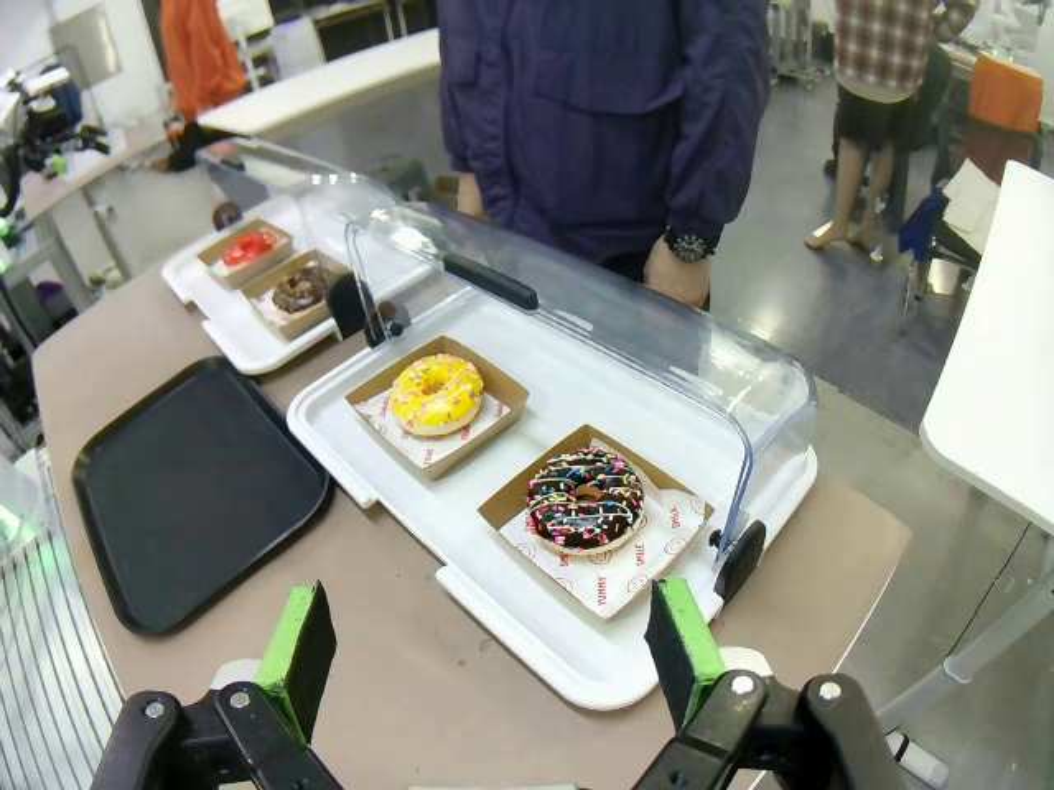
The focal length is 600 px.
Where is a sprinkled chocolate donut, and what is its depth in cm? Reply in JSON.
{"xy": [587, 494], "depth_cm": 46.1}
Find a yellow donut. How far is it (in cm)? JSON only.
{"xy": [437, 395], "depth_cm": 56.5}
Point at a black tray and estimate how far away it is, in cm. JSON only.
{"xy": [195, 481], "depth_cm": 56.6}
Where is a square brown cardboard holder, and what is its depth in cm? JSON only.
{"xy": [503, 387], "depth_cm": 58.2}
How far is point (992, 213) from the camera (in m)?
1.553
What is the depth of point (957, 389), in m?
0.550
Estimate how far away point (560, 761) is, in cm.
35.6
